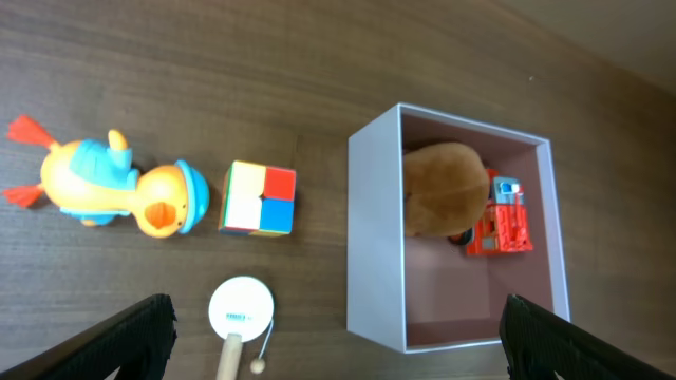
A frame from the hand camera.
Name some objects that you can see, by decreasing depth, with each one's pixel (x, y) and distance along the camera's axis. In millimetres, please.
- white storage box: [406, 296], 353 mm
- red toy truck: [503, 227], 336 mm
- brown plush toy: [446, 185], 300 mm
- colorful puzzle cube: [258, 200], 258 mm
- yellow duck toy: [93, 183], 216 mm

